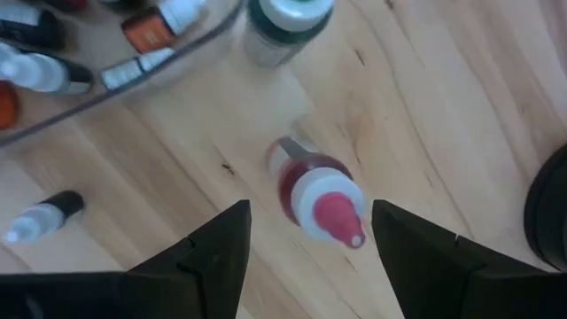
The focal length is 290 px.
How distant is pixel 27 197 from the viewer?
0.602ft

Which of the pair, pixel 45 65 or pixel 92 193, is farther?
pixel 92 193

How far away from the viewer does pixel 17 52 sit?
140 mm

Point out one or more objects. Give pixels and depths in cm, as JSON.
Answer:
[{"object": "pink-capped bottle", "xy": [319, 197], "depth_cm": 11.1}]

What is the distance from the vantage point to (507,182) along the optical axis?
24.0 centimetres

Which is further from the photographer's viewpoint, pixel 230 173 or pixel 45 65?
pixel 230 173

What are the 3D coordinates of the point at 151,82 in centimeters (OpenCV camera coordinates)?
(-8.4, -4.9, 18.1)

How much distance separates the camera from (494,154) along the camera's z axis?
0.232 metres

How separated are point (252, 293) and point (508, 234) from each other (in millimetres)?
228

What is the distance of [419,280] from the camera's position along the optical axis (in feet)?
0.246

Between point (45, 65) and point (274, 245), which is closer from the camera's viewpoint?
point (45, 65)

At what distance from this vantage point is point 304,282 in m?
0.229

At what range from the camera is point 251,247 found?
0.215 metres

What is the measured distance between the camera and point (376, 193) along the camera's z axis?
0.223m

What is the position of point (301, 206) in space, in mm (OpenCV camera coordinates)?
(7, 18, 112)

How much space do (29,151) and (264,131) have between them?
0.148 metres

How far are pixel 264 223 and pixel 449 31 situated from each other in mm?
194

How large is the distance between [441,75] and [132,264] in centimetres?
26.4
